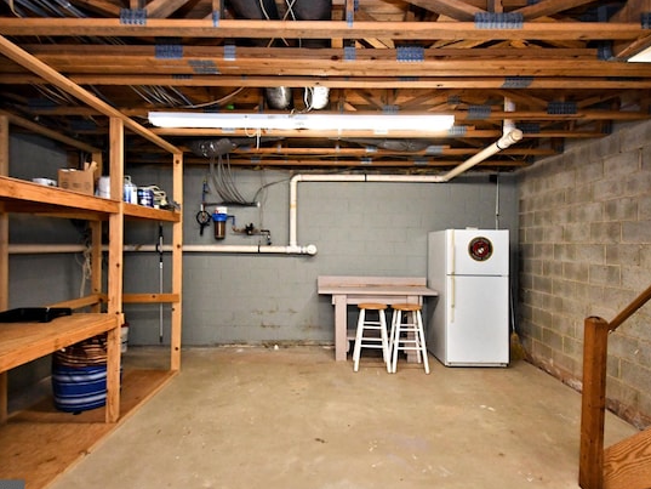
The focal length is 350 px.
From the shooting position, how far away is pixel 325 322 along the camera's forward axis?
4308 mm

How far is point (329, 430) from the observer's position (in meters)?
2.39

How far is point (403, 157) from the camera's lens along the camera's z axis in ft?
12.7

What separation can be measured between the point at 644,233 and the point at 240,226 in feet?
12.6

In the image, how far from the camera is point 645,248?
8.26ft

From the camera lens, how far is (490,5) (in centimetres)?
163

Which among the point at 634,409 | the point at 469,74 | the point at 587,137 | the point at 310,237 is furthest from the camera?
the point at 310,237

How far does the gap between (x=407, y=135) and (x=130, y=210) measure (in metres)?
2.26

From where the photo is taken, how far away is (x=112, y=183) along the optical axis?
2457 millimetres

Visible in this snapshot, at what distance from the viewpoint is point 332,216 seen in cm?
437

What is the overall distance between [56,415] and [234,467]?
1.56m

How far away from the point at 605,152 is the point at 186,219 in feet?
14.3

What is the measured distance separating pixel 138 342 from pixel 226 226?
1785 millimetres

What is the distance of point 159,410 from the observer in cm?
265

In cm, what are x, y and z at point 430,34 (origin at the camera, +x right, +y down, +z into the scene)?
(50, -100, 166)

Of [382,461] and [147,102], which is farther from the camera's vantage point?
[147,102]

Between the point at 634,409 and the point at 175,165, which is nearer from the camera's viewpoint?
the point at 634,409

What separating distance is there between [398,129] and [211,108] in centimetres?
150

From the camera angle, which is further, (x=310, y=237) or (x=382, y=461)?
(x=310, y=237)

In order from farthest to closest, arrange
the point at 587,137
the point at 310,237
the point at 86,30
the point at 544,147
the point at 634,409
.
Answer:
the point at 310,237
the point at 544,147
the point at 587,137
the point at 634,409
the point at 86,30

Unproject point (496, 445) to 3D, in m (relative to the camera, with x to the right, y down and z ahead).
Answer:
(1.10, 1.30, 2.22)

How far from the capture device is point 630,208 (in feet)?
8.69

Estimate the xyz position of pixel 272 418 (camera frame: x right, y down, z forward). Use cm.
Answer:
(-39, 128, 256)
